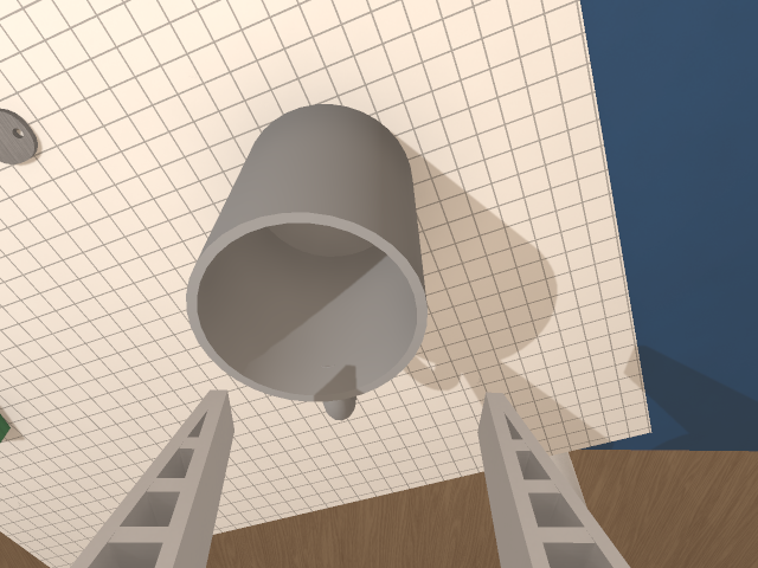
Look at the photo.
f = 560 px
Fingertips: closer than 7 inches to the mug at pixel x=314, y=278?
Yes.
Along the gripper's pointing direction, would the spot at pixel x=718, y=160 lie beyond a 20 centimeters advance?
No.
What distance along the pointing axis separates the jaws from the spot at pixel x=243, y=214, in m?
0.034 meters.
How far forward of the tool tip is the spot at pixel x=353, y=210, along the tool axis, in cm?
3.5 centimeters.
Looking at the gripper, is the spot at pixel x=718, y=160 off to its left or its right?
Right.
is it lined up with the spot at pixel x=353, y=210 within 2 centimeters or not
No.
